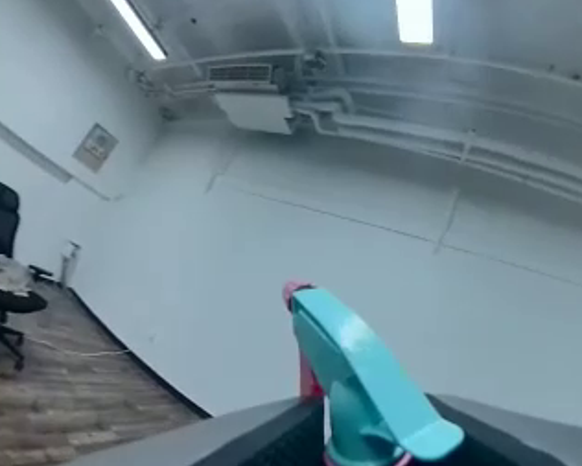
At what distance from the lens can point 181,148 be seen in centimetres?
514.2

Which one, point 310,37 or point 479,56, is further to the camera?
point 310,37

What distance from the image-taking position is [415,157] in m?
3.18

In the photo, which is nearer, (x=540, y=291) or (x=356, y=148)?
(x=540, y=291)

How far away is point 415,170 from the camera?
310.9cm

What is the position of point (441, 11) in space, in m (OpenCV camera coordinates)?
(1.387, -2.377, 2.220)

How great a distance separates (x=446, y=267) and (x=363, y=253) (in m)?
0.90

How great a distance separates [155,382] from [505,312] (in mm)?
4157

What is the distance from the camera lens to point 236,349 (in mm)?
3043

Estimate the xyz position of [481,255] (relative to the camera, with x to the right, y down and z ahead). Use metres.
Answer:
(1.923, 0.207, 2.386)

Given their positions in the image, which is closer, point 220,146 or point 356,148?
point 356,148

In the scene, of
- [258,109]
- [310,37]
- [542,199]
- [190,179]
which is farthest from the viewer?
[190,179]

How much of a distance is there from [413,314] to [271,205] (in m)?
2.22

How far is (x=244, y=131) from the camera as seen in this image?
4.62m

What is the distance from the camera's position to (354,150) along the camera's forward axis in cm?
358.4

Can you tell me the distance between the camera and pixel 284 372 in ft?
8.92

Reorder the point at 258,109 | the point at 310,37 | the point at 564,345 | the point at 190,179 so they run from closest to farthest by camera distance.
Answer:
1. the point at 564,345
2. the point at 310,37
3. the point at 258,109
4. the point at 190,179

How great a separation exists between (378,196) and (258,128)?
208.3 cm

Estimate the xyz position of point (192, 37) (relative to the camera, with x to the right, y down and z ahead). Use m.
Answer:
(-1.626, -2.926, 3.903)

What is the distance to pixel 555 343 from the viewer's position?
1715 millimetres

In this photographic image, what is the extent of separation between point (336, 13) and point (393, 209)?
237.4cm

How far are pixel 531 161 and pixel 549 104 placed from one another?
113.0 centimetres

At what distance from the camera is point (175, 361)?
3.30 m
